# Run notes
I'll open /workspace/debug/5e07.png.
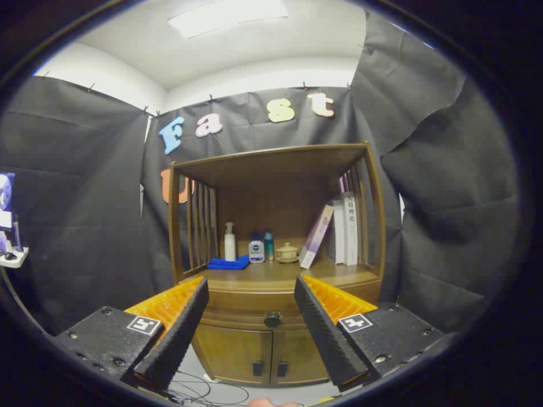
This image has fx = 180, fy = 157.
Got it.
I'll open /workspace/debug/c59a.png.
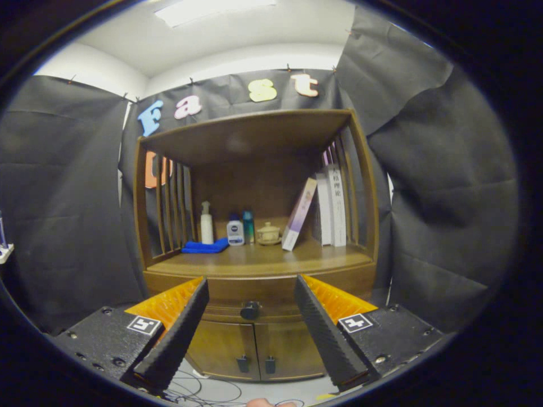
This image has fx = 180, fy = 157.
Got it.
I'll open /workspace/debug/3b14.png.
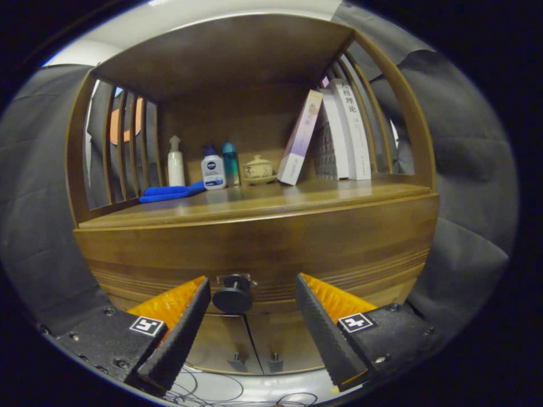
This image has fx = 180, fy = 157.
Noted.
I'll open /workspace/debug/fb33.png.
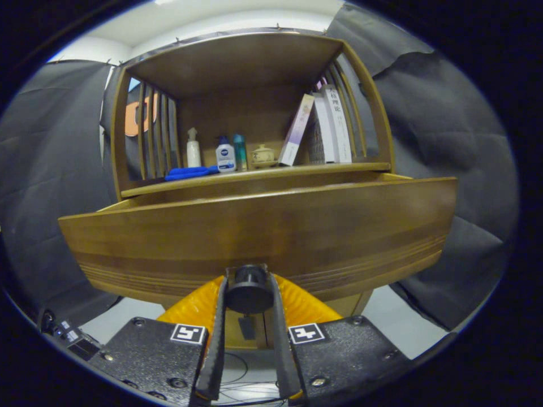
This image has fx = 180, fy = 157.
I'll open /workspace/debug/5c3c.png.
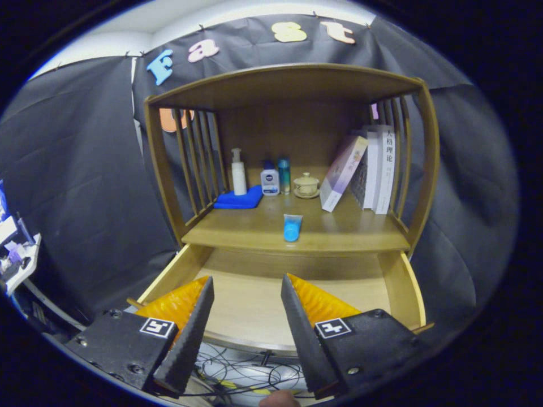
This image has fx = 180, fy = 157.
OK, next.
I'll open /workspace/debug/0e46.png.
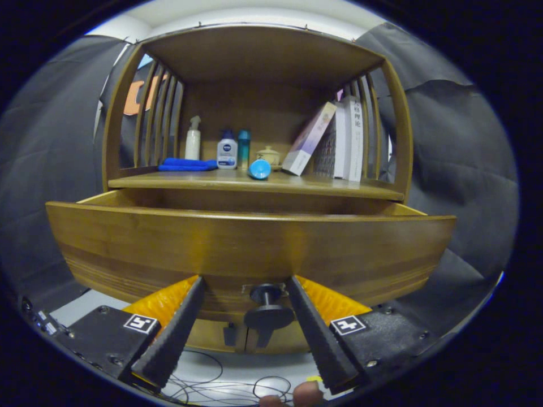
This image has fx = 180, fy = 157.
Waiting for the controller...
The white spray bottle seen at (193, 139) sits 492 millimeters from the camera.
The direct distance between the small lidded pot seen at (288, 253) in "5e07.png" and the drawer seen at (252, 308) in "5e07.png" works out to 317 millimeters.
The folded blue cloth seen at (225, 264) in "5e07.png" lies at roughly 611 millimeters from the camera.
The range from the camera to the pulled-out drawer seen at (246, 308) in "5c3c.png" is 326 millimeters.
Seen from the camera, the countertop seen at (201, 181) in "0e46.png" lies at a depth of 237 millimeters.
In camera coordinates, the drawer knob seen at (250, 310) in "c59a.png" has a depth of 289 millimeters.
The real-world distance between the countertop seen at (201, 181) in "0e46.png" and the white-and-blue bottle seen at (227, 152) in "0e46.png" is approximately 319 millimeters.
